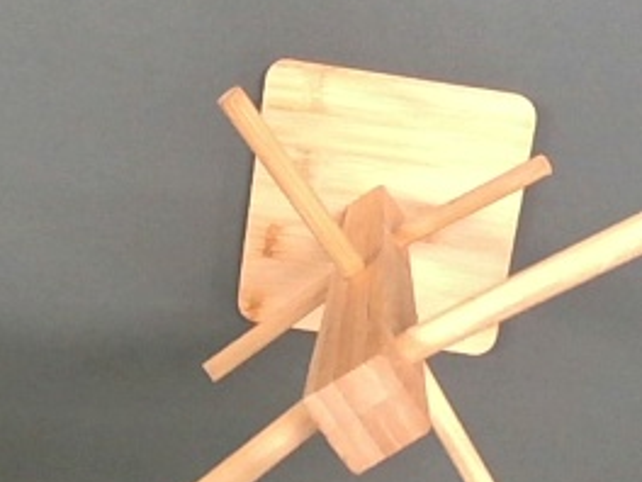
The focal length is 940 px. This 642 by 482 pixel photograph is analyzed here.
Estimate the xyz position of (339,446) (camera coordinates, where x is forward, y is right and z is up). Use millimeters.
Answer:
(245, 5, -53)

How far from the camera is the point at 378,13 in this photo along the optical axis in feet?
1.856

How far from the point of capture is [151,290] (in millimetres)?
601

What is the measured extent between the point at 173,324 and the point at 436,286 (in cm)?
16.9

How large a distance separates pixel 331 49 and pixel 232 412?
0.239m

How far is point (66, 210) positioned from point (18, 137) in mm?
54

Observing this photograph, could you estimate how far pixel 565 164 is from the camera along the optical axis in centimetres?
57.5

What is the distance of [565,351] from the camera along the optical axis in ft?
1.948

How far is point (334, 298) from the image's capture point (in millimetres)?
348

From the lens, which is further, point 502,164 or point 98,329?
point 98,329

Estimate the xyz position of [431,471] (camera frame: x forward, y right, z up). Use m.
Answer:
(0.611, 0.073, -0.150)

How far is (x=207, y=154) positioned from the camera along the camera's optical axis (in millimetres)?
585

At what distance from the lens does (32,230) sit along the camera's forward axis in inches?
23.58

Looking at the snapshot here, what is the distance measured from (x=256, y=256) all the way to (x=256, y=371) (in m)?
0.078

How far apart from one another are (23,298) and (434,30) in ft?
1.010

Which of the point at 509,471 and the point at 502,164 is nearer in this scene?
the point at 502,164

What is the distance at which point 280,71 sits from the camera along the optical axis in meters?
0.564

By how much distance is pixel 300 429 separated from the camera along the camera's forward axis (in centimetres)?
27.0

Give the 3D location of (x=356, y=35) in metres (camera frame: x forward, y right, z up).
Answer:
(0.569, 0.022, 0.124)
